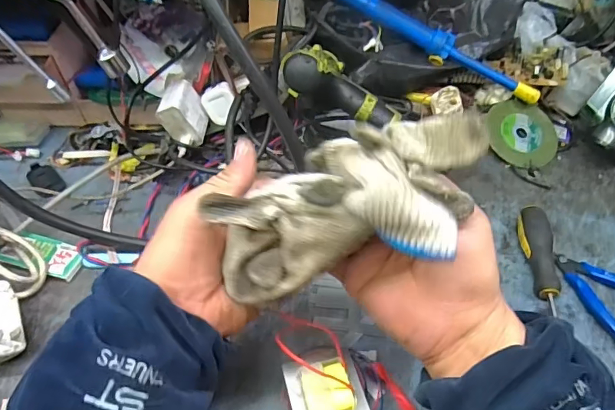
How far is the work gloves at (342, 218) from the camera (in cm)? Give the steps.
Edges: (203, 217), (489, 143)
True span ≈ 17.4 cm
Span in the image = sqrt((489 - 203)^2 + (217 - 143)^2) = 295 px
Focal length ≈ 460 px
Depth = focal length * true span / span in the image = 460 * 17.4 / 295 = 27.1 cm
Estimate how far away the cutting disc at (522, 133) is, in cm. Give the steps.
Edges: (488, 133), (556, 133)
True span ≈ 9.2 cm
Span in the image = 556 - 488 = 68 px
Depth = focal length * true span / span in the image = 460 * 9.2 / 68 = 62.2 cm
